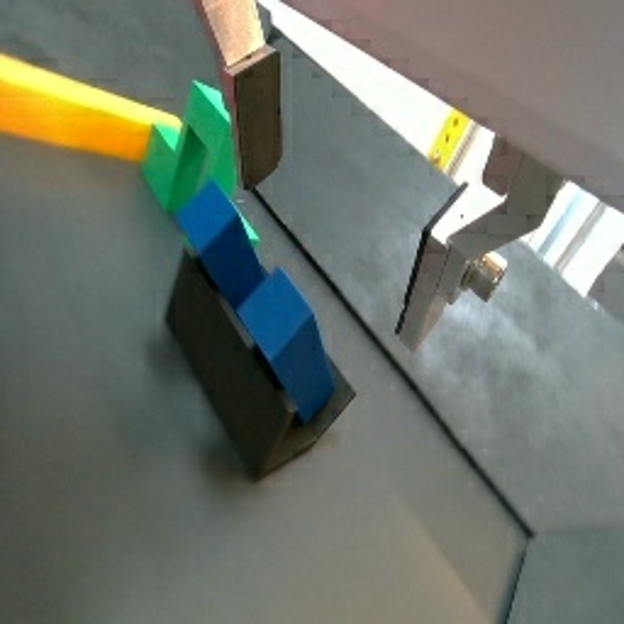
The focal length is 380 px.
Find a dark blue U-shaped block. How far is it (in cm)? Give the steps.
Pixel: (276, 315)
Edges: (268, 360), (318, 329)
Apparent span = √((318 − 268)² + (360 − 329)²) = 59 px
Actual span ≈ 3.2 cm
Depth = focal length × actual span ÷ apparent span = 380 × 3.2 ÷ 59 = 20.6 cm
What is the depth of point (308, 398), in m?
0.25
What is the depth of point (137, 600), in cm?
16.3
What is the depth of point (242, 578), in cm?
19.2
